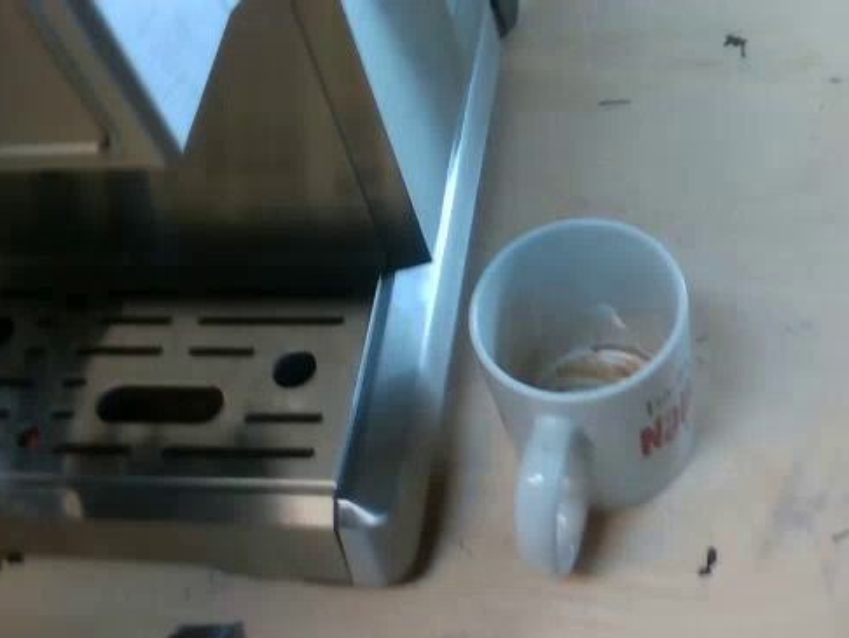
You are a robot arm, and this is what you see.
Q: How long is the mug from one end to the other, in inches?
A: 4.8 inches.
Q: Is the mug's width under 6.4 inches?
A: Yes.
